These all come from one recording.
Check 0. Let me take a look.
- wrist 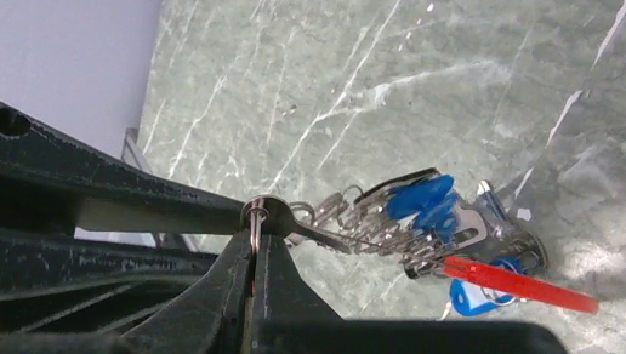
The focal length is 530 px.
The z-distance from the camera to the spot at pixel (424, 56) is 31 cm.
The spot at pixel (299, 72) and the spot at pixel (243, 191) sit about 13 cm from each other.
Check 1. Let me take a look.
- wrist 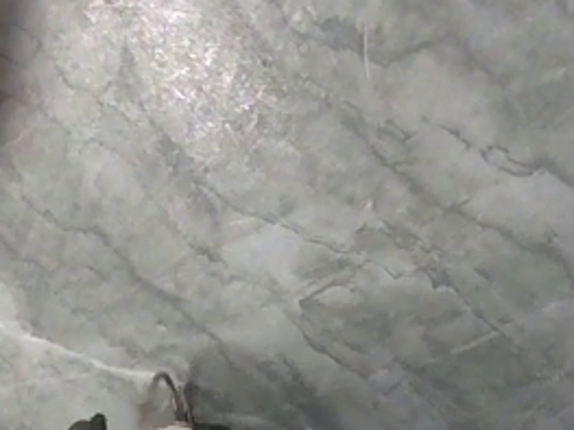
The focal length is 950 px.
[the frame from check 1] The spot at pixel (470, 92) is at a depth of 12 cm.
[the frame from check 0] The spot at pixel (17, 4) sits 56 cm from the camera.
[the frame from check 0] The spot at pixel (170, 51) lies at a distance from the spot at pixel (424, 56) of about 39 cm.
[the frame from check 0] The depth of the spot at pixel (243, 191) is 48 cm.
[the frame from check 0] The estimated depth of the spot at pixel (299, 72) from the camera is 41 cm.
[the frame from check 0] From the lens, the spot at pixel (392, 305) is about 34 cm away.
